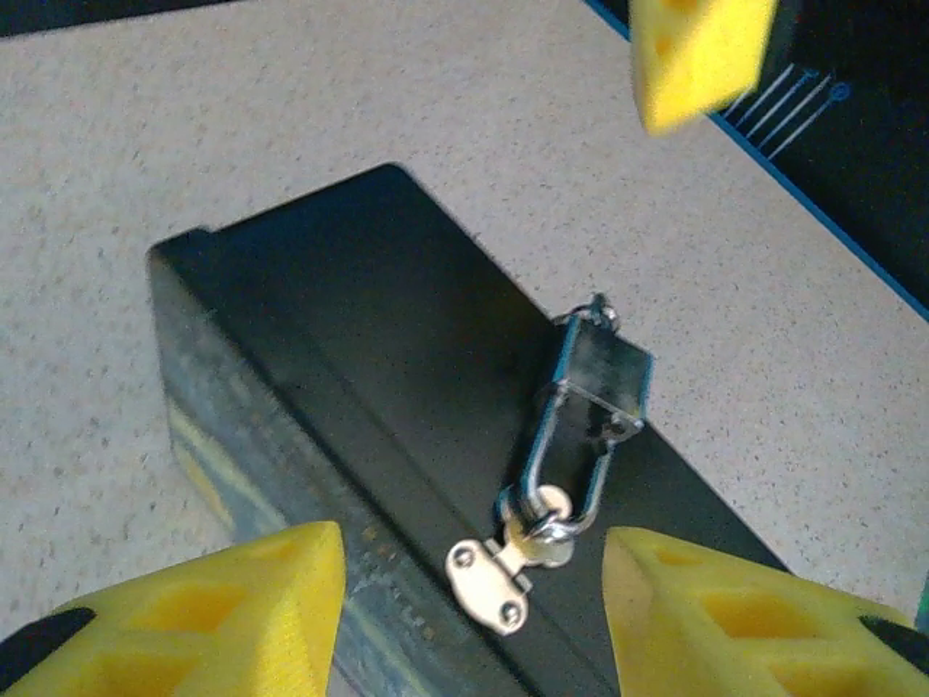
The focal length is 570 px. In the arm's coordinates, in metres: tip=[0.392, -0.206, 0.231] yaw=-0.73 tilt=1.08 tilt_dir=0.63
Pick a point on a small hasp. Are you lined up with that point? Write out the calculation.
Small hasp: at (494, 581)
Going straight down, the gripper lands at: (377, 611)
Offset right in the image ≈ 0.019 m
Offset up in the image ≈ 0.003 m
Image right, in the arm's axes = (cos(yaw), sin(yaw)) = (cos(-0.73), sin(-0.73)) = (0.745, -0.667)
Image up, in the arm's axes = (-sin(yaw), cos(yaw)) = (0.667, 0.745)
Move = offset right × image right + offset up × image up = 0.019 × (0.745, -0.667) + 0.003 × (0.667, 0.745) = (0.016, -0.010) m
New position = tip + move = (0.392, -0.206) + (0.016, -0.010) = (0.408, -0.216) m
Distance to move = √(0.016² + (-0.010)²) = 0.019 m
Lined up (within 0.02 m)? 0.019 < 0.02, so yes
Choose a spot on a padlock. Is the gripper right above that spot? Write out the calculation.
Padlock: at (603, 381)
Going straight down, the gripper lands at: (377, 611)
Offset right in the image ≈ 0.047 m
Offset up in the image ≈ 0.055 m
Image right, in the arm's axes = (cos(yaw), sin(yaw)) = (cos(-0.73), sin(-0.73)) = (0.745, -0.667)
Image up, in the arm's axes = (-sin(yaw), cos(yaw)) = (0.667, 0.745)
Move = offset right × image right + offset up × image up = 0.047 × (0.745, -0.667) + 0.055 × (0.667, 0.745) = (0.072, 0.010) m
New position = tip + move = (0.392, -0.206) + (0.072, 0.010) = (0.464, -0.196) m
Distance to move = √(0.072² + 0.010²) = 0.073 m
Lined up (within 0.02 m)? 0.073 ≥ 0.02, so no
